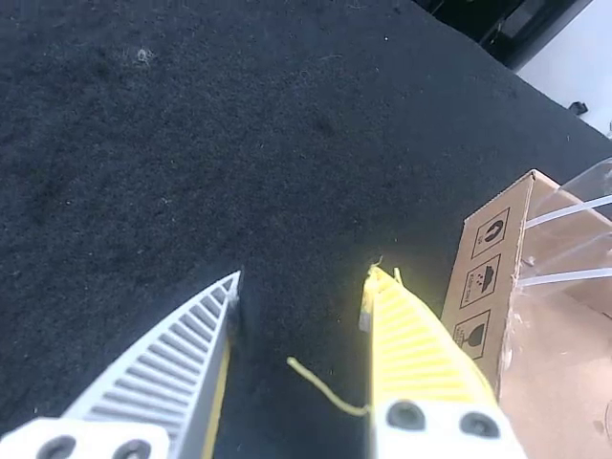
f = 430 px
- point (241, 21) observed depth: 26 centimeters
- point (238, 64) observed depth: 24 centimeters
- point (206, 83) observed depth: 23 centimeters
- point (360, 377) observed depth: 18 centimeters
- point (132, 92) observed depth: 21 centimeters
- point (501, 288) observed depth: 17 centimeters
